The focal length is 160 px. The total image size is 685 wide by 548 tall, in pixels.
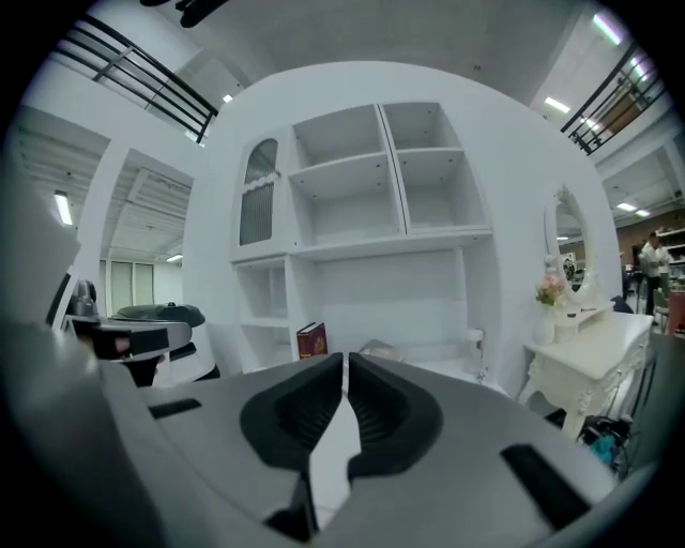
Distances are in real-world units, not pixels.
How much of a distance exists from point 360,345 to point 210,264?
1.166 meters

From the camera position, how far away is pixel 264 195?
0.591m

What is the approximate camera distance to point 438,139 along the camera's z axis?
0.588 meters

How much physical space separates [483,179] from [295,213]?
72.3 centimetres

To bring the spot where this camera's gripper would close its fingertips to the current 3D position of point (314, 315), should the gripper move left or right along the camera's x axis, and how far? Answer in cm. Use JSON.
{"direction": "left", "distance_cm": 13.9}

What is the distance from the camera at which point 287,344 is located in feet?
2.671

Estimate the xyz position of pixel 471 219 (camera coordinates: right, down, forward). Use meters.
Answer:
(0.467, -0.196, 0.499)

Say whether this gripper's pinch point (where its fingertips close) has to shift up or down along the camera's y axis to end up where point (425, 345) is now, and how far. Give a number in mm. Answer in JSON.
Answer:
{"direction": "down", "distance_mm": 282}

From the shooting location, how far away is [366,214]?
0.753 m

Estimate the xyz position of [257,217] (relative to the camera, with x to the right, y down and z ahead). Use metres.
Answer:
(-0.363, -0.224, 0.596)

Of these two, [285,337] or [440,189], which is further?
[285,337]

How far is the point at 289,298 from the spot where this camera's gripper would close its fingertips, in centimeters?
48.8

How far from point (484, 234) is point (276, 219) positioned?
0.725m

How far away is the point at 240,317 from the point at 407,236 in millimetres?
729

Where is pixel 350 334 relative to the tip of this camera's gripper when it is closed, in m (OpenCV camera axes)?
(0.028, 0.245, 0.642)

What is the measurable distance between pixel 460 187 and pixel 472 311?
0.516m

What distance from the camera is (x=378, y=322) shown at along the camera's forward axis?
72.3 cm

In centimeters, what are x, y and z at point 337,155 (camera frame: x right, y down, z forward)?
(-4.7, -65.8, 79.4)

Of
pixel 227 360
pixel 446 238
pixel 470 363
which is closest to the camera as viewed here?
pixel 446 238

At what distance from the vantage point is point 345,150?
78.6 cm

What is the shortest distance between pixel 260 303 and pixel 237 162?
3.667 feet

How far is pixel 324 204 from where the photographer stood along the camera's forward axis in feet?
2.623

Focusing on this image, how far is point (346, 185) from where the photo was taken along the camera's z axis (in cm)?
69.2

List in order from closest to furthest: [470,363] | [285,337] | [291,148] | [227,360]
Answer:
1. [470,363]
2. [291,148]
3. [285,337]
4. [227,360]

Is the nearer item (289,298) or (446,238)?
(446,238)

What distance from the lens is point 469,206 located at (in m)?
0.495

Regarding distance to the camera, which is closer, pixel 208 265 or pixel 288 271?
pixel 288 271
